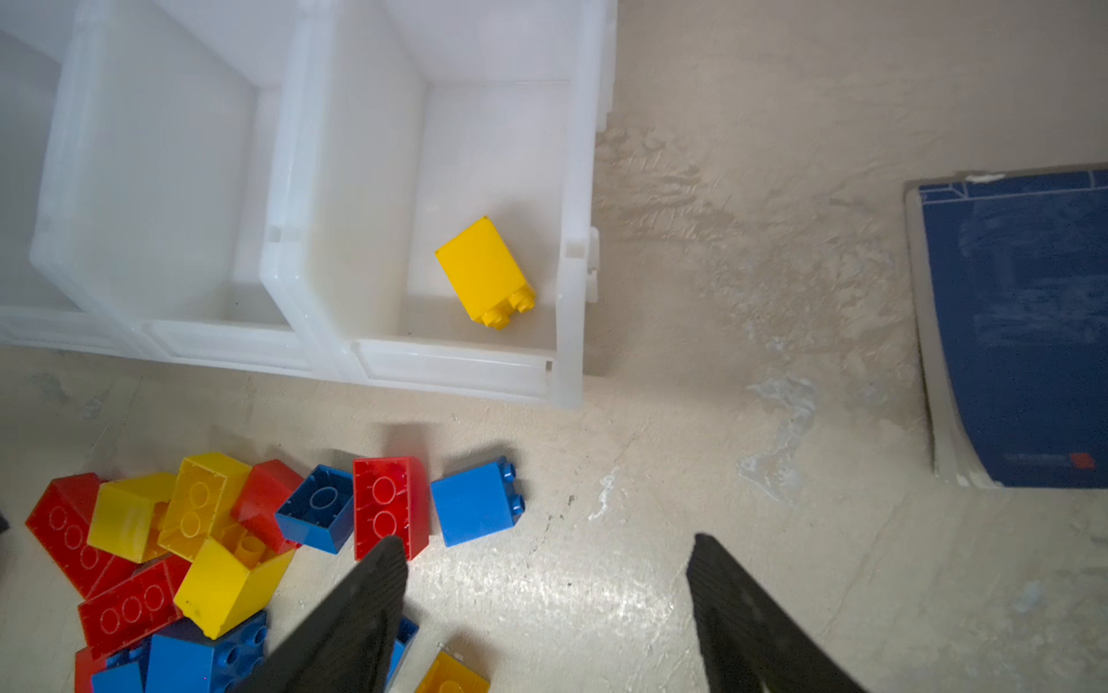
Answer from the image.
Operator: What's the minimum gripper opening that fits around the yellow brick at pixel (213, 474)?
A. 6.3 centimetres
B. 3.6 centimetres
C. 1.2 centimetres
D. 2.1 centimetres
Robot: B. 3.6 centimetres
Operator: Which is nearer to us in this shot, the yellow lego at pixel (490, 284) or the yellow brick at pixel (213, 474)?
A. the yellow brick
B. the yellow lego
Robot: B. the yellow lego
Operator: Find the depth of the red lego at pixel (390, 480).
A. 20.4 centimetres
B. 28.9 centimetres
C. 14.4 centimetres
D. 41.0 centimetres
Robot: A. 20.4 centimetres
